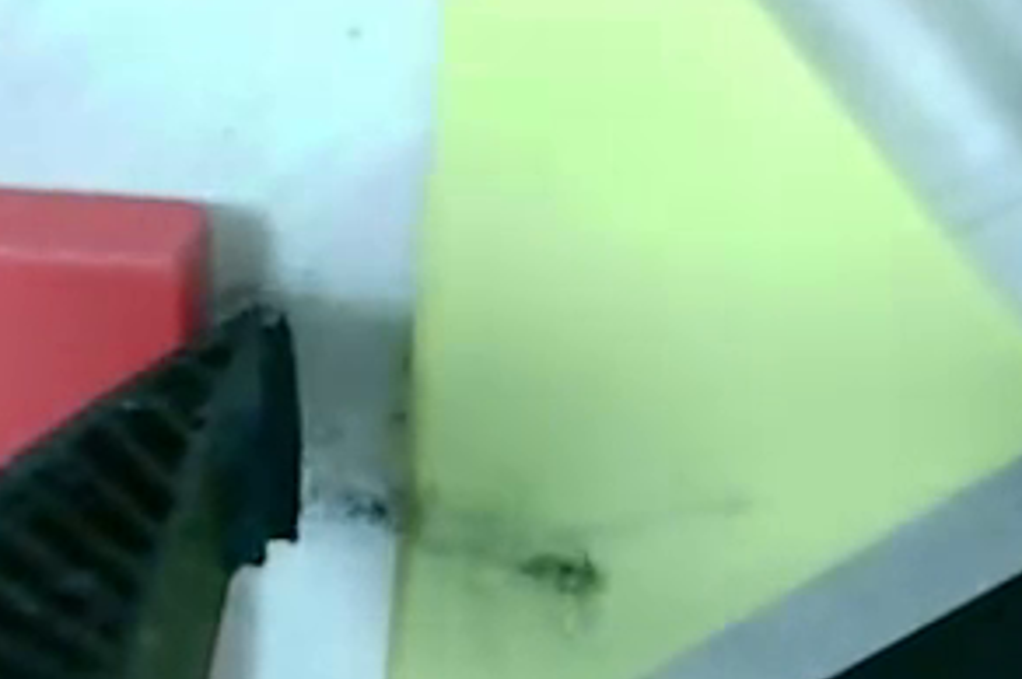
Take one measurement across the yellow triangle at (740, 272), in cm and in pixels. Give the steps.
True size ≈ 4.7 cm
Endpoints: (422, 248), (994, 292)
Size in pixels = sqrt((994 - 422)^2 + (292 - 248)^2) = 574 px
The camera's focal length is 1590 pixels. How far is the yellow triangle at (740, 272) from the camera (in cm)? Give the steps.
Depth = focal length * true size / size in pixels = 1590 * 4.7 / 574 = 13.0 cm
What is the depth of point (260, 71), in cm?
12.4
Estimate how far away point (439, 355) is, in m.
0.134
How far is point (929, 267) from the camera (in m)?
0.128
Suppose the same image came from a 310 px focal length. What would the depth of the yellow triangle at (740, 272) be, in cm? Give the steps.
Depth = focal length * true size / size in pixels = 310 * 4.7 / 574 = 2.5 cm
